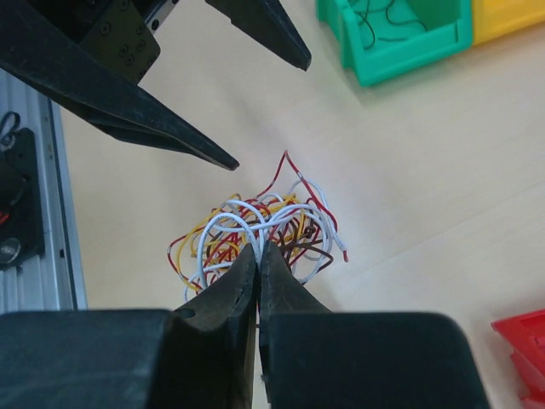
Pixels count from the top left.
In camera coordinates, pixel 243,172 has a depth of 37 centimetres.
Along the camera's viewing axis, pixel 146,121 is 15 centimetres out.
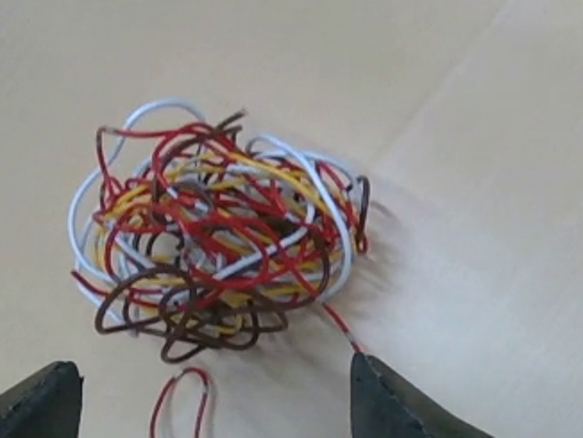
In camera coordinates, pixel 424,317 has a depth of 20 centimetres.
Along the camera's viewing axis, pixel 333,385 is 21 centimetres out.
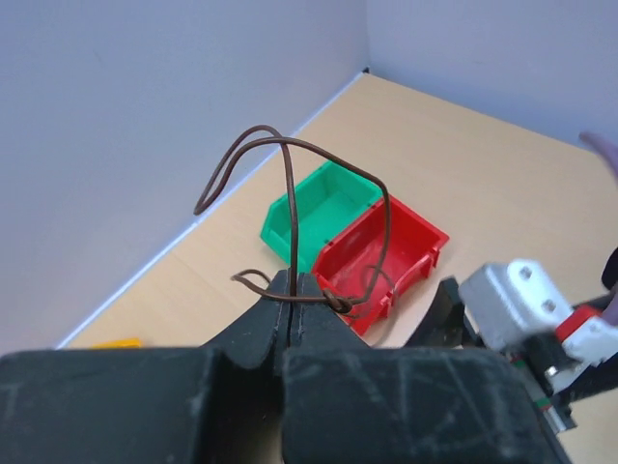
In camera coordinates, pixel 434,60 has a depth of 77 centimetres.
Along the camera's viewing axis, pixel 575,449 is 44 centimetres out.
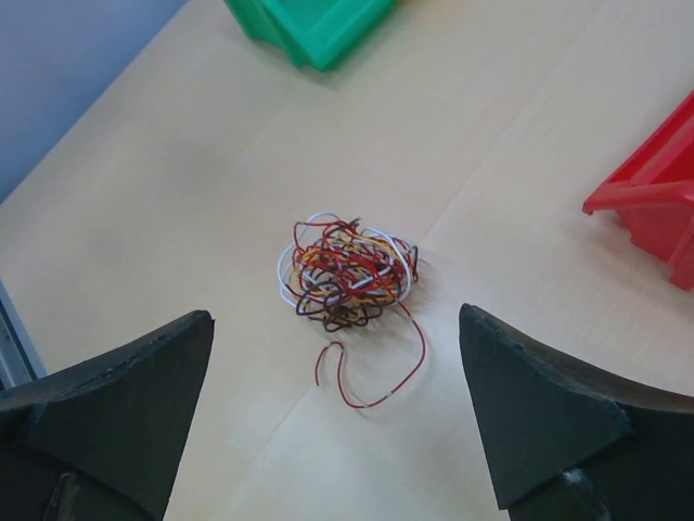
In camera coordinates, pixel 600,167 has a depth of 26 centimetres.
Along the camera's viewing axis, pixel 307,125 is 37 centimetres out.
